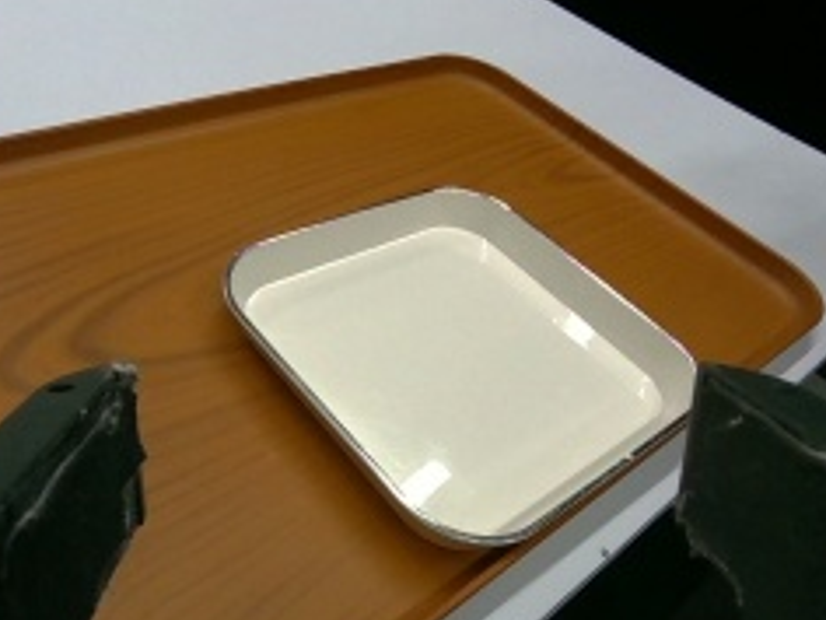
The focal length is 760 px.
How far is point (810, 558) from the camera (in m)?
0.073
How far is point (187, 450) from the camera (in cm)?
25.1
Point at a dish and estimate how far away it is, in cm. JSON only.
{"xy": [453, 355], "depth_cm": 30.8}
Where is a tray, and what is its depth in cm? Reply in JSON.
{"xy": [47, 264], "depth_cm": 29.6}
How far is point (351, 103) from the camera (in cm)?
43.2
